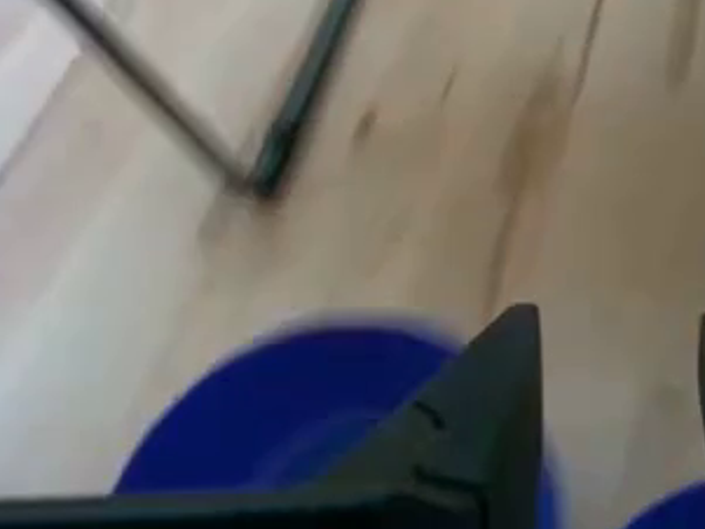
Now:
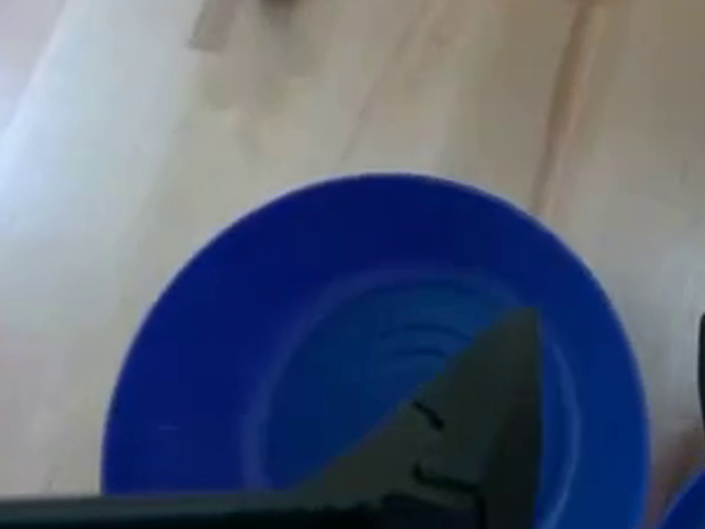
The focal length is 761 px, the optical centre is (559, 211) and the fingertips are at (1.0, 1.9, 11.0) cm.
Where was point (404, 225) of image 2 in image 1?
[361, 377]
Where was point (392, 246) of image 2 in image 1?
[351, 397]
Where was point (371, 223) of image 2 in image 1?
[334, 376]
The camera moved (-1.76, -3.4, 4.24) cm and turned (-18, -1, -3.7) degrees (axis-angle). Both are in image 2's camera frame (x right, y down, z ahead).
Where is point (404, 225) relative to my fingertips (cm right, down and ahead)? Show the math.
Same point in image 1: (361, 377)
Lens distortion: small
With the camera's turn undone = (361, 377) rotated by (18, 1, 3.7) degrees = (376, 123)
Shift in y = 123 - 225 = -102 px
Pixels from centre = 123 - 211 = -88 px
Depth = (focal length * move down - pixels from centre * move ahead) / shift = (761 * (-3.4) - (-88) * 4.24) / (-102) = (-2587.4 - (-373.12)) / (-102) = -2214.28 / (-102) = 21.7 cm
Right of the camera = (x - centre x) * depth / focal length = (404 - 559) * 21.7 / 761 = -4.4 cm
Down from the camera = (y - centre y) * depth / focal length = (225 - 211) * 21.7 / 761 = 0.4 cm
From the fingertips = (right, down, depth) - fingertips = (-4.4, 0.4, 21.7) - (1.0, 1.9, 11.0) = (-5.4, -1.5, 10.7) cm
Between the fingers? no
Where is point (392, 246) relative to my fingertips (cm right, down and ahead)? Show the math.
Same point in image 1: (351, 397)
Lens distortion: small
With the camera's turn undone = (351, 397) rotated by (18, 1, 3.7) degrees = (366, 141)
Shift in y = 141 - 246 = -105 px
Pixels from centre = 141 - 211 = -70 px
Depth = (focal length * move down - pixels from centre * move ahead) / shift = (761 * (-3.4) - (-70) * 4.24) / (-105) = (-2587.4 - (-296.8)) / (-105) = -2290.6 / (-105) = 21.8 cm
Right of the camera = (x - centre x) * depth / focal length = (392 - 559) * 21.8 / 761 = -4.8 cm
Down from the camera = (y - centre y) * depth / focal length = (246 - 211) * 21.8 / 761 = 1.0 cm
From the fingertips = (right, down, depth) - fingertips = (-4.8, 1.0, 21.8) - (1.0, 1.9, 11.0) = (-5.8, -0.9, 10.8) cm
Between the fingers? no
